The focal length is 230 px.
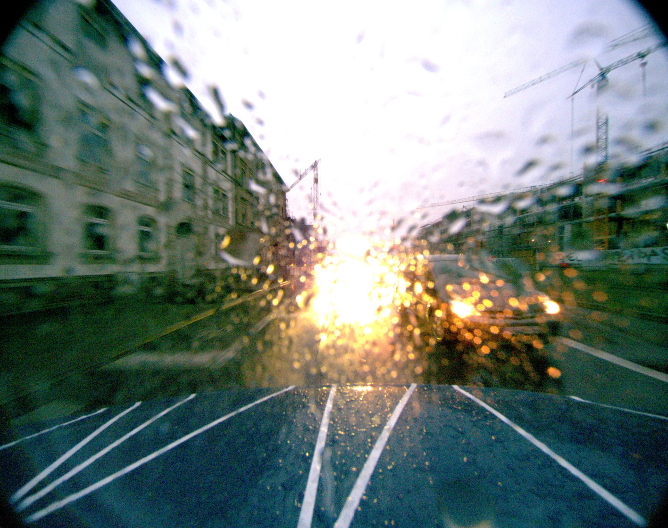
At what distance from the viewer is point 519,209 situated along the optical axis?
60318 mm

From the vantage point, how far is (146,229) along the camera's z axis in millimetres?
12156

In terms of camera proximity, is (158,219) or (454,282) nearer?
(454,282)

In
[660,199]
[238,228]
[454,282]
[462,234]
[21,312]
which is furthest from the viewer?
[660,199]

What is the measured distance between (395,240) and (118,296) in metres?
42.0

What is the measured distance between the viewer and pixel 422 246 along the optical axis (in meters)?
30.8

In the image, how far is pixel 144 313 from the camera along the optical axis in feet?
25.0

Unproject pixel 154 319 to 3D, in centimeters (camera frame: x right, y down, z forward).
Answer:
(-512, 150, 663)

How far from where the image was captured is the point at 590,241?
43.1 metres

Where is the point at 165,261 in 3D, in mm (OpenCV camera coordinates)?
(-9522, -299, 13111)

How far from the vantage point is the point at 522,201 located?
195 ft

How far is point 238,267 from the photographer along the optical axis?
22.0m

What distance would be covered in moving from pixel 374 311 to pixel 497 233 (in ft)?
255

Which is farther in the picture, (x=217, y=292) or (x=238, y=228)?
(x=238, y=228)

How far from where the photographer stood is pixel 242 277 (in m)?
22.5

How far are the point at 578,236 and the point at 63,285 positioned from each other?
224 ft

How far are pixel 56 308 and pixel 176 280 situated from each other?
5.77m

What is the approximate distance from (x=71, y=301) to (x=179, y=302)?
368 cm

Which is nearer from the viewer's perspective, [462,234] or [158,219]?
[158,219]

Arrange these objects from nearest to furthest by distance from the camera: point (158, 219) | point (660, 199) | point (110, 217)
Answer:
point (110, 217) < point (158, 219) < point (660, 199)

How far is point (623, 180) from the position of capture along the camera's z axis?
4232 cm

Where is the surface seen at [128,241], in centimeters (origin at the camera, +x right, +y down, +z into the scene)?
(-962, -118, 1089)

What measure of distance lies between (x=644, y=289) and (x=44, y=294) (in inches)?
977
